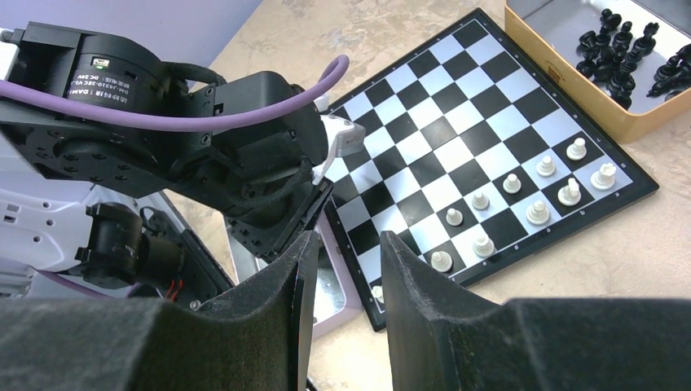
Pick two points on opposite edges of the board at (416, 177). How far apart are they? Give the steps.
True size ≈ 27.9 cm
Opposite edges: (330, 223), (569, 98)
Size in the image = √((569 − 330)² + (223 − 98)²) = 270 px
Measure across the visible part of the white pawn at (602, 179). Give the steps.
True size ≈ 2.5 cm
Opposite edges: (595, 187), (615, 167)
Size in the image = √((615 − 595)² + (187 − 167)²) = 28 px
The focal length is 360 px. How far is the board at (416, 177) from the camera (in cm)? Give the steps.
Distance = focal length × true size ÷ size in the image = 360 × 27.9 ÷ 270 = 37.2 cm
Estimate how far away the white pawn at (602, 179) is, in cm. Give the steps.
Distance = focal length × true size ÷ size in the image = 360 × 2.5 ÷ 28 = 32.1 cm
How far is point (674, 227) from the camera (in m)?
0.292
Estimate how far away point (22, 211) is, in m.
0.316
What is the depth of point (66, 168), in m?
0.197
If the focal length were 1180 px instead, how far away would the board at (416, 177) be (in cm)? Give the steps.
Distance = focal length × true size ÷ size in the image = 1180 × 27.9 ÷ 270 = 121.9 cm
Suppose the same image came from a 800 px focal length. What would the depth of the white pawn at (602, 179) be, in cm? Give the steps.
Distance = focal length × true size ÷ size in the image = 800 × 2.5 ÷ 28 = 71.4 cm
